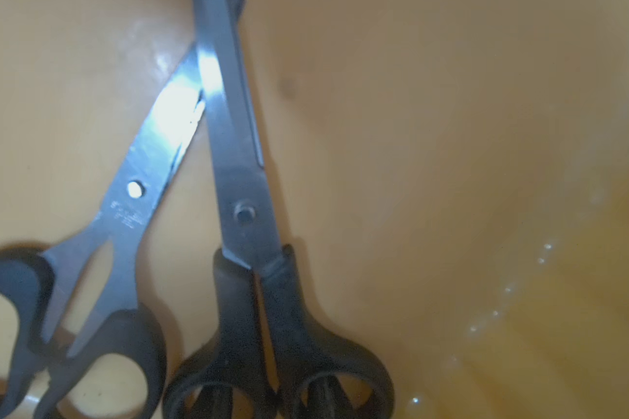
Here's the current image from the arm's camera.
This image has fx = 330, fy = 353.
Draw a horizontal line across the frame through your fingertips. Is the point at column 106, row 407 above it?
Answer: no
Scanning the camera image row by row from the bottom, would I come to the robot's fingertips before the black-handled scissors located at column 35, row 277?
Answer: yes
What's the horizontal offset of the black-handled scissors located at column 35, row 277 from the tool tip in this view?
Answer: left: 0.058 metres
